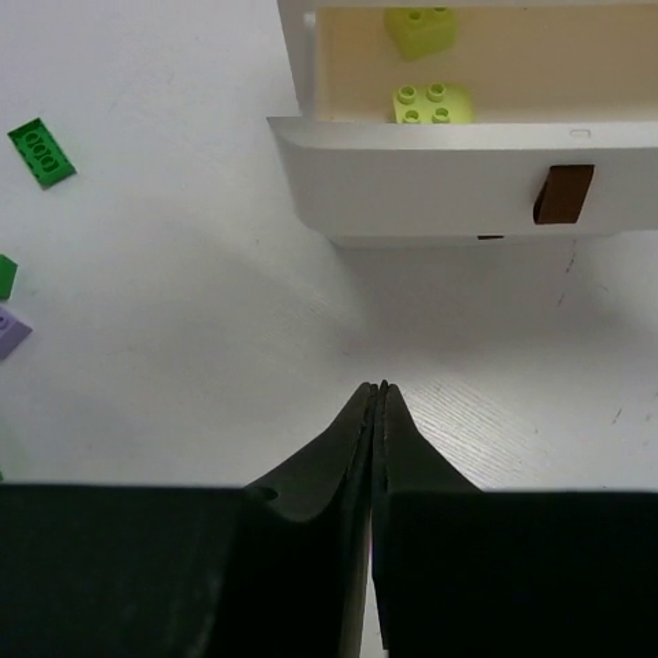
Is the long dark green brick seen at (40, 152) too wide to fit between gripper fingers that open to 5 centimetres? no
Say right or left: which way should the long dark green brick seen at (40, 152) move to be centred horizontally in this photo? right
